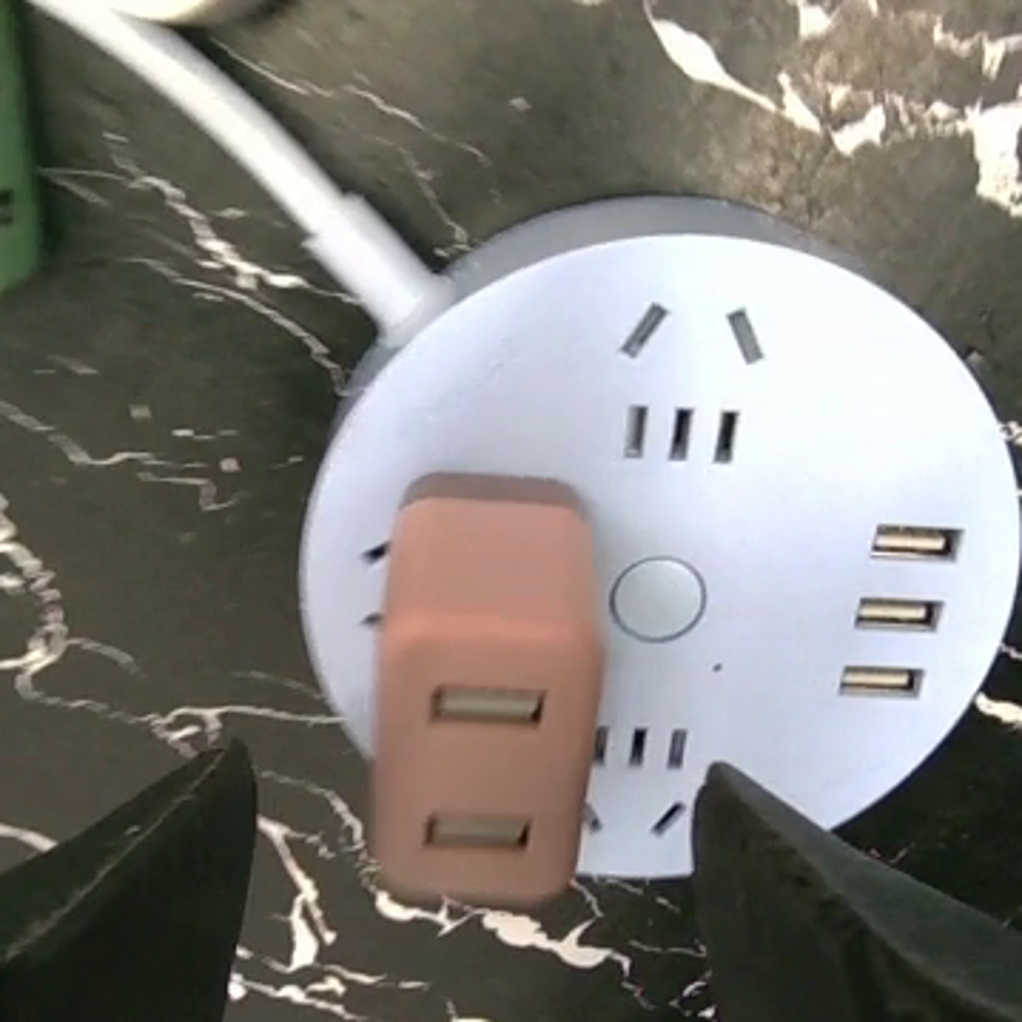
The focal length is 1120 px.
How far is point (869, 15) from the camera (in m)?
0.156
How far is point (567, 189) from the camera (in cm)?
16.8
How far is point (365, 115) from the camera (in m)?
0.163
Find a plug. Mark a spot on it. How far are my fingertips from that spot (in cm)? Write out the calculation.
Where the fingertips would meet: at (466, 770), depth ~ 14.9 cm
Plug: at (491, 622), depth ~ 12.2 cm
Forward = object depth - fingertip depth = 12.2 - 14.9 = -2.7 cm
Right of the fingertips ~ 0.3 cm
Down from the fingertips ~ -2.0 cm
Distance = sqrt(forward**2 + right**2 + down**2) = sqrt((-2.7)**2 + 0.3**2 + (-2.0)**2) = 3.4 cm
